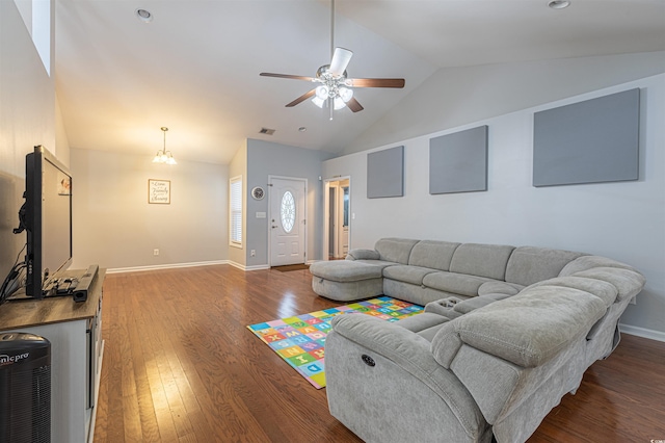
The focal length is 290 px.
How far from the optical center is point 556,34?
3109 millimetres

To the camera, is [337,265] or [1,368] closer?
[1,368]

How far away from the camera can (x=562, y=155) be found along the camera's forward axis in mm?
3471

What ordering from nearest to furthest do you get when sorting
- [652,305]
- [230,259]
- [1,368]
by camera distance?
[1,368], [652,305], [230,259]

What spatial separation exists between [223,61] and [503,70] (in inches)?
159

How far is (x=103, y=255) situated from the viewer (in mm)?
5973

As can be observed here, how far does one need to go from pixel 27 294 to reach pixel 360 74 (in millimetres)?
4700

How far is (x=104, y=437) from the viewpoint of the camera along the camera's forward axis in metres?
1.60

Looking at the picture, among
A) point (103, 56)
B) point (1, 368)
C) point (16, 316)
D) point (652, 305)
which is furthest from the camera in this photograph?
point (103, 56)

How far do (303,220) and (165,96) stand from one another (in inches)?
151

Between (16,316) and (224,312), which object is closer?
(16,316)

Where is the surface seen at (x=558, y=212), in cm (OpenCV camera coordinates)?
(275, -11, 355)

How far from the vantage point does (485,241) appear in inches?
167

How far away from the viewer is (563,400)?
6.38 feet

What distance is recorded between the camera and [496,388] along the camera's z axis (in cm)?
98

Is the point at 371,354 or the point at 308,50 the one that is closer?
the point at 371,354

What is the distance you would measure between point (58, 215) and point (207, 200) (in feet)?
17.4

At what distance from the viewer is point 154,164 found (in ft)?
21.4

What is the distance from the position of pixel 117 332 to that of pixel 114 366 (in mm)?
803

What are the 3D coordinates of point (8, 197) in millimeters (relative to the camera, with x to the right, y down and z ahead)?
(-1947, -147, 1757)

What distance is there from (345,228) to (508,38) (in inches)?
235

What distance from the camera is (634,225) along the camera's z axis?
119 inches

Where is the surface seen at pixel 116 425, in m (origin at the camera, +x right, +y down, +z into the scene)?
(-1.25, 1.19, 1.70)
